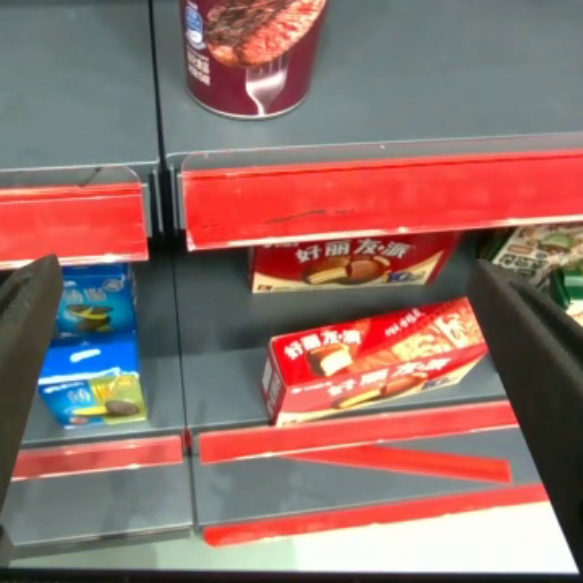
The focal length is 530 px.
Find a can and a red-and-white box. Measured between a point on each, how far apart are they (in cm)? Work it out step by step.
Can: pixel (250, 38), depth ≈ 21.8 cm
Red-and-white box: pixel (342, 366), depth ≈ 47.1 cm
Difference in the image plane ≈ 19.5 cm
Depth difference = 47.1 − 21.8 = 25.3 cm
Distance = √(difference in the image plane² + depth difference²) = √(19.5² + 25.3²) = 31.9 cm
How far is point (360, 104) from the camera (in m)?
0.263
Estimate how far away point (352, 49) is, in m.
0.285
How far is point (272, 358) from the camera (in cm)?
47.3
